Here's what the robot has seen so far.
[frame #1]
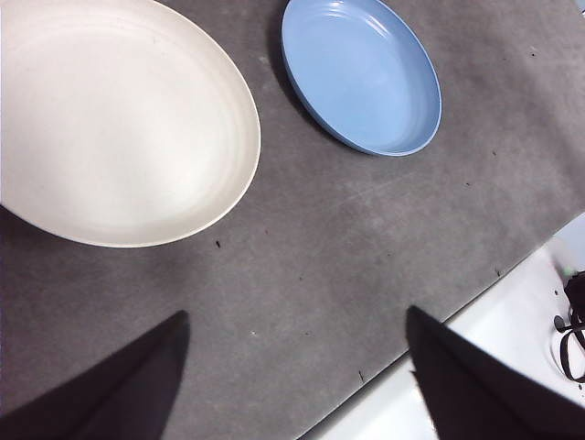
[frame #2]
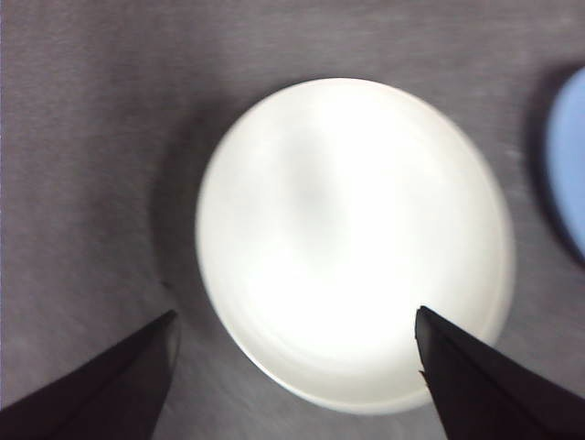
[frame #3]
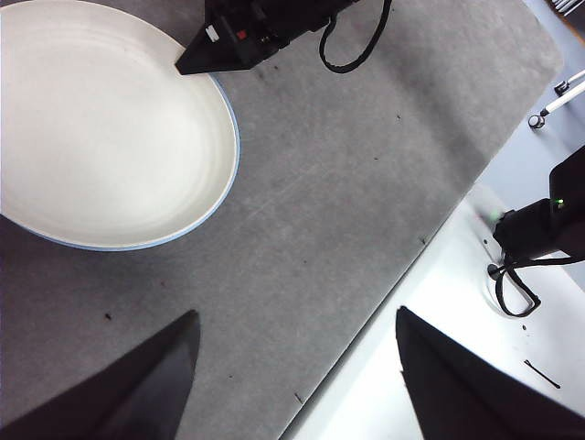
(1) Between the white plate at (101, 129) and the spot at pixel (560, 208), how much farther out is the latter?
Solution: about 4.6 in
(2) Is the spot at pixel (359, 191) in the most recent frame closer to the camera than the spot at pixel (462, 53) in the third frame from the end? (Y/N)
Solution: Y
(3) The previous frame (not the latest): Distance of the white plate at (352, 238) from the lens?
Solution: about 11.2 in
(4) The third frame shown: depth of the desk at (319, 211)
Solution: about 16.3 in
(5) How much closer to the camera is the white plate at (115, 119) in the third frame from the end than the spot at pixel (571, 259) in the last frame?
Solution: 5.0 in
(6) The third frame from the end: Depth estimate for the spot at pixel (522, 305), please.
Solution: about 18.5 in
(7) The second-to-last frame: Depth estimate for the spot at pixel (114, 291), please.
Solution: about 9.7 in
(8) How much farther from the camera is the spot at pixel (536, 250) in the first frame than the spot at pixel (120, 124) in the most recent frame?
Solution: 7.7 in
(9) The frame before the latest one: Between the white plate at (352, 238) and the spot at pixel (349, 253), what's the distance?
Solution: about 0.4 in
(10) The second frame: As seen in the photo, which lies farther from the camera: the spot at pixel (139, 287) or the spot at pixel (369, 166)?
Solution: the spot at pixel (369, 166)
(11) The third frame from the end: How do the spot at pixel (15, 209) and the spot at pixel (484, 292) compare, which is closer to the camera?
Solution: the spot at pixel (15, 209)
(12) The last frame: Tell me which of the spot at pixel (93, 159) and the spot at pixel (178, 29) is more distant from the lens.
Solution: the spot at pixel (178, 29)
